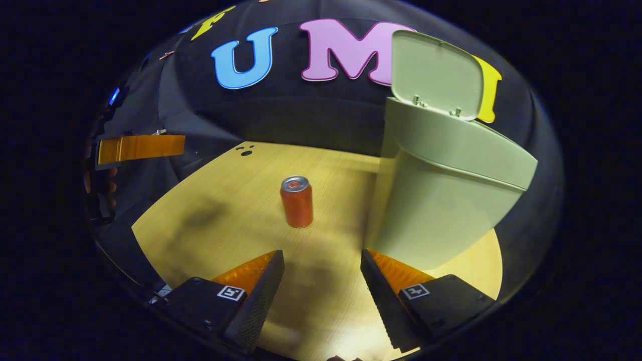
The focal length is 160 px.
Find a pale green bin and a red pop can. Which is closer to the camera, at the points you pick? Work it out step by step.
Pale green bin: pixel (455, 173), depth ≈ 10.2 cm
Red pop can: pixel (295, 186), depth ≈ 29.7 cm
Compare the depths: 10.2 < 29.7
Closer to the camera: pale green bin
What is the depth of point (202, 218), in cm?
34.4
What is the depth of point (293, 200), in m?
0.293
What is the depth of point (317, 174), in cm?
52.2
